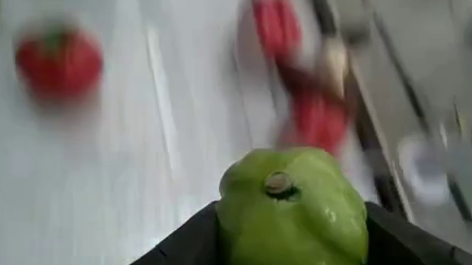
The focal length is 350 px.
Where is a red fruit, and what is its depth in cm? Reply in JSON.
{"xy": [57, 53], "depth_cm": 28.9}
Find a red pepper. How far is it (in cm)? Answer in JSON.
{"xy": [273, 9], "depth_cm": 39.2}
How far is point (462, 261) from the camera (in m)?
0.067
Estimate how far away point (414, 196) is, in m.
1.694
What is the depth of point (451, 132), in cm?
160.6
